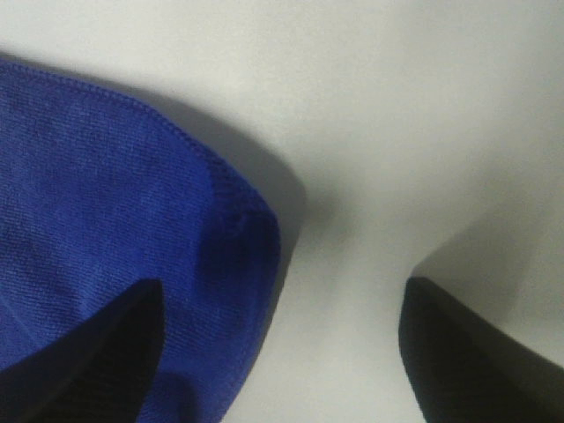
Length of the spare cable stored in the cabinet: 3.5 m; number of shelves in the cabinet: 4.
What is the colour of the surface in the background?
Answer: The surface is a pale greyish white.
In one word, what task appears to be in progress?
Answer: Grasping
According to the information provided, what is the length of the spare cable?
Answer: 3.5 m
Looking at this photo, would you say the surface at [545, 382] is nearer to the camera than the towel at [106, 176]?
Answer: yes
For this image, determine the depth of the surface at [525, 98]. (Unit: cm)
Answer: around 10.6 cm
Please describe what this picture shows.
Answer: A piece of blue fabric lies on a pale surface, with two dark, blurred gripper fingers visible at the lower edge of the view.
